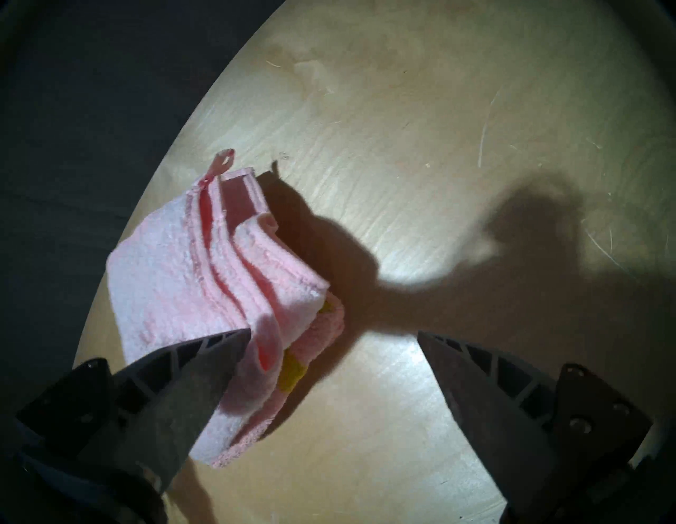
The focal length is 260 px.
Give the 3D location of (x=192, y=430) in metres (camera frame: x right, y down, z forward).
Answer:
(-0.042, 0.051, 0.068)

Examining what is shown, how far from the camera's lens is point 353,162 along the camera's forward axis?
206mm

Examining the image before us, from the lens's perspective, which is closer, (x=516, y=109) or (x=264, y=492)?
(x=516, y=109)

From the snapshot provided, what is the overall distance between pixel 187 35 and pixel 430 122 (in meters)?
0.824

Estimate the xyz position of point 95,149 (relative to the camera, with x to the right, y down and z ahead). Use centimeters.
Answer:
(-75.6, -35.0, 66.5)

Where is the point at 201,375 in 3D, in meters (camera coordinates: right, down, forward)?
(-0.041, 0.036, 0.075)

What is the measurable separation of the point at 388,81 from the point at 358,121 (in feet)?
0.134

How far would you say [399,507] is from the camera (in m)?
0.165

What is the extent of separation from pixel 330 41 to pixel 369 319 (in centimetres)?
26.6

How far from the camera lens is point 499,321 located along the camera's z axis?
0.152 meters

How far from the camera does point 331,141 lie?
21.7 cm

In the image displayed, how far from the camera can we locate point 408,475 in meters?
0.166

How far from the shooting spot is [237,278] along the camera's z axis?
0.148m

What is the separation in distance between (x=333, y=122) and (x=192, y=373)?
0.709ft

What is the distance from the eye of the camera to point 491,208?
0.159m

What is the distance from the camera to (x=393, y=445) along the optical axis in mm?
173

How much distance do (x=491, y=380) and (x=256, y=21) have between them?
1.015 metres

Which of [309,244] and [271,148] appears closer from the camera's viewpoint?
[309,244]

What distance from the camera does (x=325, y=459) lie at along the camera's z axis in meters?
0.196

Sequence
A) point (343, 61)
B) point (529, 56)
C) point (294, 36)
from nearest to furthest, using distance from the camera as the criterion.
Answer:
point (529, 56) → point (343, 61) → point (294, 36)

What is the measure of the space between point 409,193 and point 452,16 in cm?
16.7

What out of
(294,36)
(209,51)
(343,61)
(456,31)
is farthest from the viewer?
(209,51)

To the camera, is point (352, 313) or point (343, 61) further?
point (343, 61)
